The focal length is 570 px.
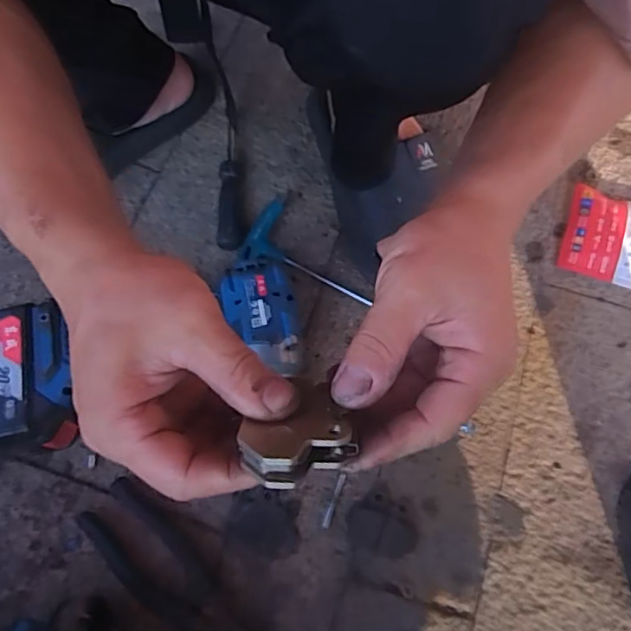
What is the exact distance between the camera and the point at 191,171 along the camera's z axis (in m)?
0.59

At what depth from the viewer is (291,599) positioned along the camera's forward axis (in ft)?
1.53

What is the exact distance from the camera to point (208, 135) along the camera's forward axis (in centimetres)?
60.3

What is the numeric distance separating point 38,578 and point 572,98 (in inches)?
20.01

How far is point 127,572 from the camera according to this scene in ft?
1.55

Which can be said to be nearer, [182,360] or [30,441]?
[182,360]

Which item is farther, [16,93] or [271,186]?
[271,186]

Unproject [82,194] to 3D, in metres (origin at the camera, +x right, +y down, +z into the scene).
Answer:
(-0.109, -0.058, 0.270)

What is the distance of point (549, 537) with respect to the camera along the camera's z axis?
471 millimetres

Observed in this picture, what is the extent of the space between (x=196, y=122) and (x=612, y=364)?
19.13 inches

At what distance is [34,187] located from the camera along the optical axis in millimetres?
260

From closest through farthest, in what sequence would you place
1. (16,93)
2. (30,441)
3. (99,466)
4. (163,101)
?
(16,93) → (30,441) → (99,466) → (163,101)

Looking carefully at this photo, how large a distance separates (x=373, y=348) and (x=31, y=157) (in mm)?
181

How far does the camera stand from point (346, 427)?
0.23 metres

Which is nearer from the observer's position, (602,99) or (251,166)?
(602,99)

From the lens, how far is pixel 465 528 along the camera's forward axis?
47.6cm

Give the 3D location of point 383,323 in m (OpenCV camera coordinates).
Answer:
(0.029, 0.003, 0.239)

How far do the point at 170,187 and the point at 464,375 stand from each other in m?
0.44

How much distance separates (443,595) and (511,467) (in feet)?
0.38

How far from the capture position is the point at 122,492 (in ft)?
1.63

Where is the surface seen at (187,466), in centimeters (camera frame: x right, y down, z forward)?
(-5.0, 5.9, 23.5)

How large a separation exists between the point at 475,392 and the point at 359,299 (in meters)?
0.31

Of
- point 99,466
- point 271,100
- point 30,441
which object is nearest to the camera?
point 30,441
